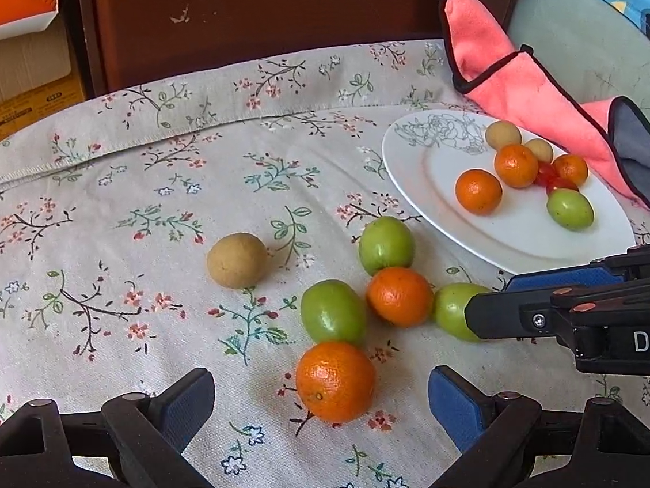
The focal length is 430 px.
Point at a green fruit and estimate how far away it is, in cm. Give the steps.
Pixel: (387, 243)
Edges: (359, 250), (413, 237)
Apparent size = √((413 − 359)² + (250 − 237)²) = 56 px
Physical size ≈ 2.8 cm
Distance from the camera = focal length × physical size / apparent size = 430 × 2.8 / 56 = 21.5 cm
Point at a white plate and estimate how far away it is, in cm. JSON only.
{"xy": [429, 147], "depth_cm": 30.6}
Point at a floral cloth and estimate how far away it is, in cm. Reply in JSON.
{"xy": [71, 240], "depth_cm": 21.8}
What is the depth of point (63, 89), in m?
0.373
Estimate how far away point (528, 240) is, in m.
0.254
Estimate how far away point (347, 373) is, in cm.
15.8
